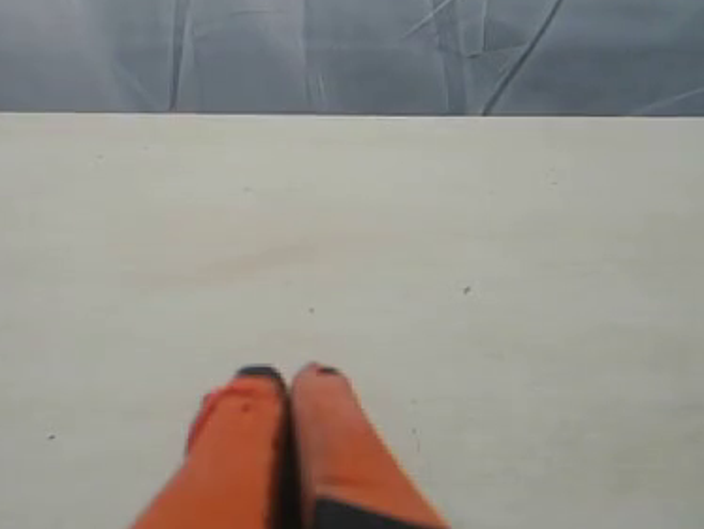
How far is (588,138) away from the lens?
0.661 meters

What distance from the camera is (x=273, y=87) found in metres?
0.821

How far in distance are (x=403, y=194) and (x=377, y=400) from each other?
194 millimetres

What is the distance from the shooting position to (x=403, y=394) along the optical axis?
42.7 centimetres

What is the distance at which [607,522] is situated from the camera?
14.57 inches

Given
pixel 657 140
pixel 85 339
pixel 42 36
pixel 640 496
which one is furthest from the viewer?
pixel 42 36

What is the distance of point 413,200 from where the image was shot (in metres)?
0.580

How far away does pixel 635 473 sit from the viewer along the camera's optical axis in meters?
0.392

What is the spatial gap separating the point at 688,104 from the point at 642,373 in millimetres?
456

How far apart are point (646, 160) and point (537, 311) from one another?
0.660 feet

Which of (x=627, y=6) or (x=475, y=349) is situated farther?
(x=627, y=6)

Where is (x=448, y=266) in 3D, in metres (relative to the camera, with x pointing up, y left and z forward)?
(-0.001, -0.053, 0.517)

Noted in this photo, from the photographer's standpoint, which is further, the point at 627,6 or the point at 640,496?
the point at 627,6

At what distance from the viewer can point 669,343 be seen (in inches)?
18.26

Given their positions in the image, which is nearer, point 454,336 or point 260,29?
point 454,336

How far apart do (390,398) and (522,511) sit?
0.078m

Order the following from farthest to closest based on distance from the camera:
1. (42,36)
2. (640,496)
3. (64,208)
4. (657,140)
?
(42,36)
(657,140)
(64,208)
(640,496)

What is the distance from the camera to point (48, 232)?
0.538 m

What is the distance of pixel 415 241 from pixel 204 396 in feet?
0.565

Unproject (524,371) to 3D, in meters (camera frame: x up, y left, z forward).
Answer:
(-0.049, -0.079, 0.443)

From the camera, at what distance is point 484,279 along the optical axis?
0.507m

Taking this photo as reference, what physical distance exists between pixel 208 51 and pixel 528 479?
52.9 cm

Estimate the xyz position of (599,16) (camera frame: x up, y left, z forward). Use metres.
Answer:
(0.210, -0.208, 0.788)
